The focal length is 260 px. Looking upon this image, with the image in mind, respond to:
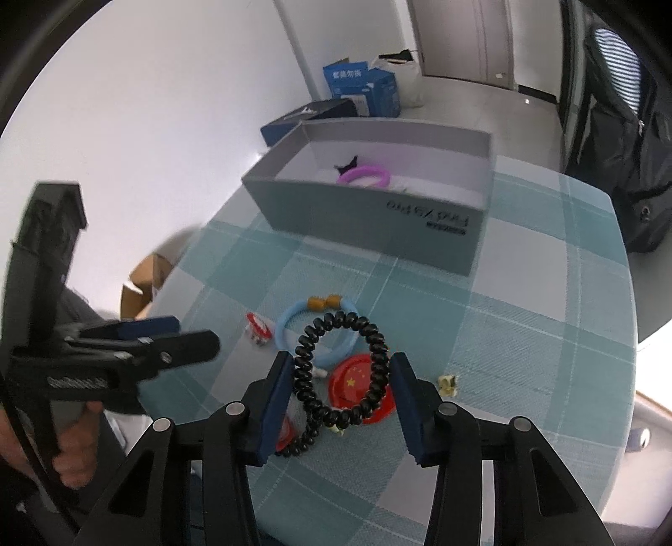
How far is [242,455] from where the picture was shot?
0.061m

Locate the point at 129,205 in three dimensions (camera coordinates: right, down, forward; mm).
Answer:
(-724, -290, 620)

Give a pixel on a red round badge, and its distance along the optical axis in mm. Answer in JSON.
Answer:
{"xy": [357, 382], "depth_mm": 142}

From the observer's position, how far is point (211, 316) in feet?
0.659

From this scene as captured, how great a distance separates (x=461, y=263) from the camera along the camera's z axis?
6.08 inches

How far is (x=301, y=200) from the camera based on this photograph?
176mm

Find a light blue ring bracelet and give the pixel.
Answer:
(280,328)

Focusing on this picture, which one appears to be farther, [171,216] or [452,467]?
[171,216]

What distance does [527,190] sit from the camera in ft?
0.609

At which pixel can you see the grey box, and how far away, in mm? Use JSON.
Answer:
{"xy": [378, 219], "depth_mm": 157}

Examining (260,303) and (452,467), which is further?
(260,303)

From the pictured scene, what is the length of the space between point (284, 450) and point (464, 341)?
126 millimetres

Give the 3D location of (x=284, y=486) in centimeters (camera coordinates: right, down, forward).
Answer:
(-3.6, 12.0, 12.2)

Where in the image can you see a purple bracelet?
[366,172]

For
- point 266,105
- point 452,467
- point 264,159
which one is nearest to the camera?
point 452,467

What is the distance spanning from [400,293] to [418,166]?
0.122 metres

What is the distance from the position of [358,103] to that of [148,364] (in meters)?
1.390

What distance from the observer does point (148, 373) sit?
90mm

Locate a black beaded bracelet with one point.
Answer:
(370, 336)

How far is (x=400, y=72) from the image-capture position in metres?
0.997

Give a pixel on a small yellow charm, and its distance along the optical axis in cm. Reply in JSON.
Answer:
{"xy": [447, 384], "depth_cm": 12.8}

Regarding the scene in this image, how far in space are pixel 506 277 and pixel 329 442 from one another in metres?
0.158

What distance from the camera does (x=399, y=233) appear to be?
16.0cm
